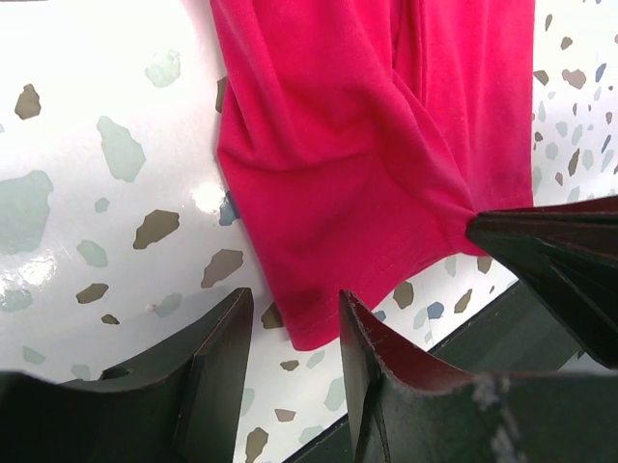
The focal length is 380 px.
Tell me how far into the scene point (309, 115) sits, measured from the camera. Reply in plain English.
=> Close to 5.6 inches.
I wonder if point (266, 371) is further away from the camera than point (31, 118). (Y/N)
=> Y.
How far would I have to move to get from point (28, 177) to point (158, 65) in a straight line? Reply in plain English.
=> ~2.2 inches
